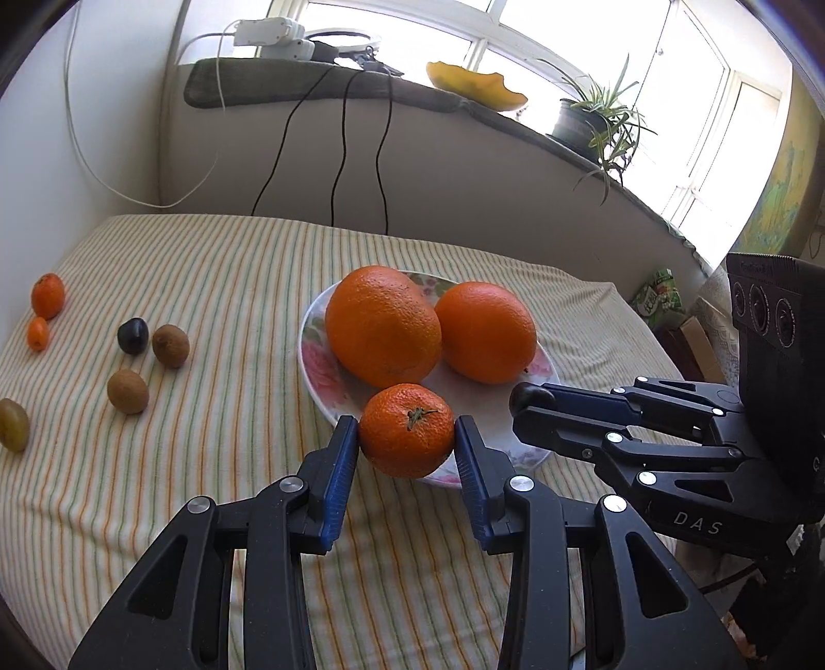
Input: Toward the white flowered ceramic plate at (312, 355), how far does the small orange mandarin at (407, 430) need to go in each camera direction: left/right, up/down, forward/back? Use mm.
Output: left: 52, up: 22, forward: 65
Input: Is the width of the small orange mandarin over 20 mm?
Output: yes
